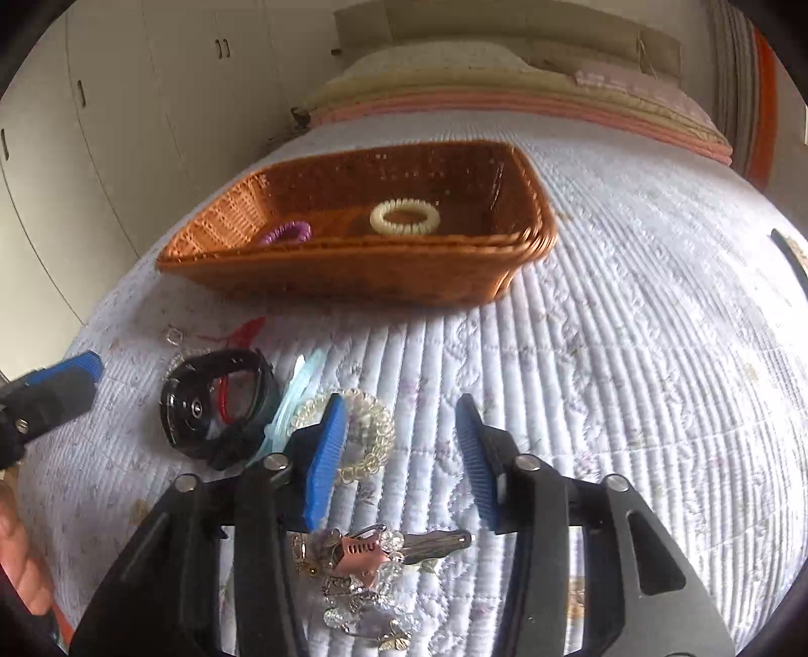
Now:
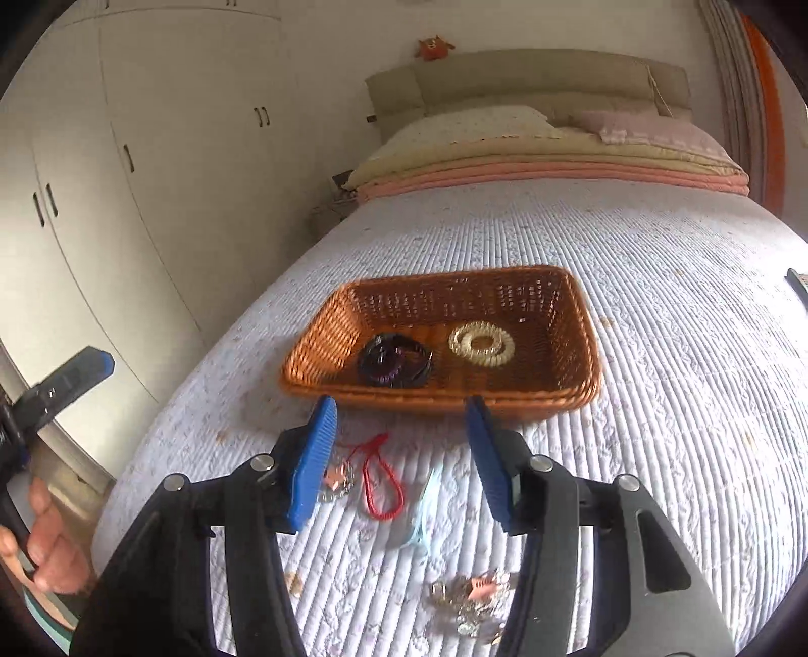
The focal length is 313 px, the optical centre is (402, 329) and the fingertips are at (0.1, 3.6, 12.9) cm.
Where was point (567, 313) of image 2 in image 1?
[511, 180]
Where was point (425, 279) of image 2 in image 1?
[342, 155]
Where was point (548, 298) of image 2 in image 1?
[489, 178]
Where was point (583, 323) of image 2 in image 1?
[531, 185]
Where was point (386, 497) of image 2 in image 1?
[246, 400]
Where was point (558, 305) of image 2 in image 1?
[502, 182]
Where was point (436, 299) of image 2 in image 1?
[354, 179]
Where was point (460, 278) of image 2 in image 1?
[383, 153]
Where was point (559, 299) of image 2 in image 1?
[503, 175]
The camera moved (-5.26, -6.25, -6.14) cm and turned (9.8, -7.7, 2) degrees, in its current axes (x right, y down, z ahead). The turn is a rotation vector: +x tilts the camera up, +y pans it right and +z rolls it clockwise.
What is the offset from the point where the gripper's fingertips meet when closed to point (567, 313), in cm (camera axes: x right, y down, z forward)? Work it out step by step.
Match in image 1: (511, 180)
Lens distortion: too large to triangulate
Depth ≈ 26.8 cm
Right of the camera ≈ 15.7 cm
Down from the camera ≈ -1.5 cm
Offset = (right, down, depth) - fingertips = (15.7, -1.5, 26.8) - (0.1, 3.6, 12.9) = (15.6, -5.1, 13.9) cm
Would the fingertips close on that exact spot? no
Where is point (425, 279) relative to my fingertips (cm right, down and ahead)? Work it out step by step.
Match in image 1: (342, 155)
Lens distortion: too large to triangulate
Depth ≈ 36.3 cm
Right of the camera = (x - centre x) × depth / focal length = (425 - 402) × 36.3 / 313 = 2.7 cm
Down from the camera = (y - centre y) × depth / focal length = (279 - 329) × 36.3 / 313 = -5.8 cm
Offset = (right, down, depth) - fingertips = (2.7, -5.8, 36.3) - (0.1, 3.6, 12.9) = (2.6, -9.4, 23.4) cm
Would the fingertips close on that exact spot? no
